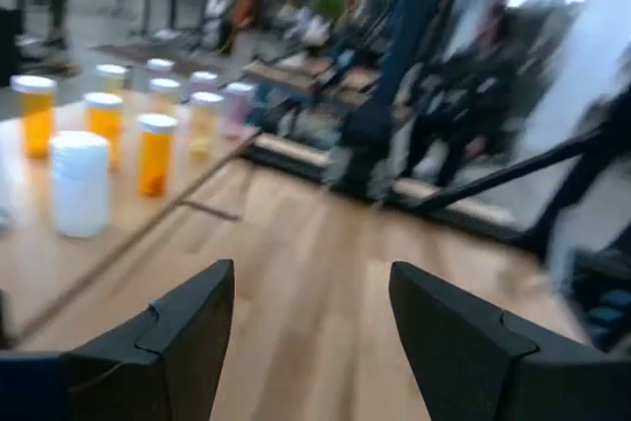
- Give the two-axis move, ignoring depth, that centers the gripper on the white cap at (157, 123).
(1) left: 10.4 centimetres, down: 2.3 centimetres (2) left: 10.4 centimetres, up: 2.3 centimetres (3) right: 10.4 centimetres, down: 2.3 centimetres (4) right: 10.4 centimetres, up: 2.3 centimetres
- (2) left: 10.4 centimetres, up: 2.3 centimetres
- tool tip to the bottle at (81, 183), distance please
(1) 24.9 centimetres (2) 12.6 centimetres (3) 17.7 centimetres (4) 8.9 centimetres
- (3) 17.7 centimetres
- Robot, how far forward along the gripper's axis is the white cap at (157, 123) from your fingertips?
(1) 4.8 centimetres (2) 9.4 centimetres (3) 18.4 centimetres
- (3) 18.4 centimetres
